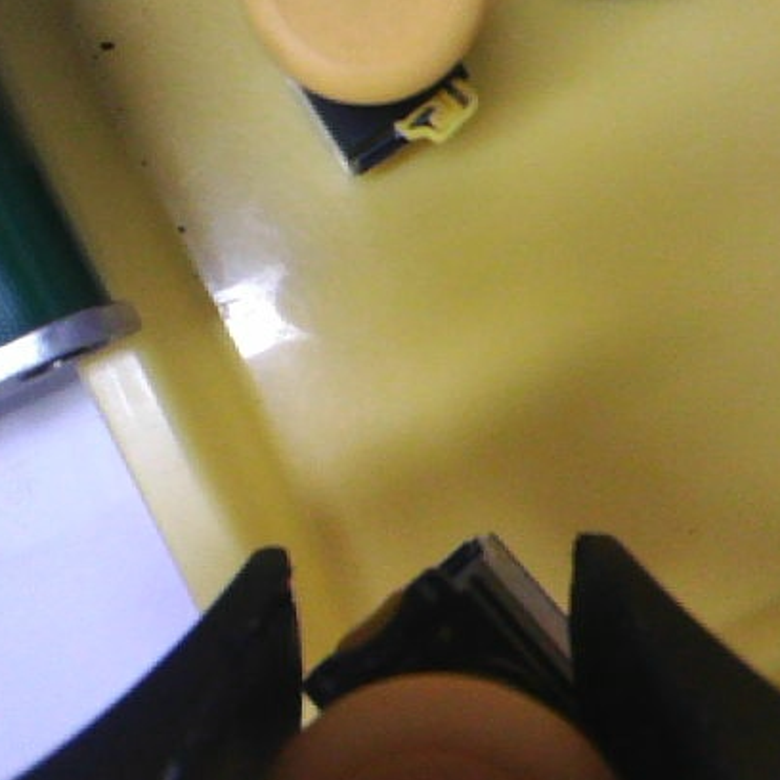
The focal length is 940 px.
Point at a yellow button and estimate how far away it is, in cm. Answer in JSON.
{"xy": [366, 10], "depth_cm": 14.4}
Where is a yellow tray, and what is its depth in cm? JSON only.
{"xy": [706, 301], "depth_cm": 22.7}
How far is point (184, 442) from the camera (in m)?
0.192
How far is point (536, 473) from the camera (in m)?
0.226
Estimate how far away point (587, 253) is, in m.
0.225
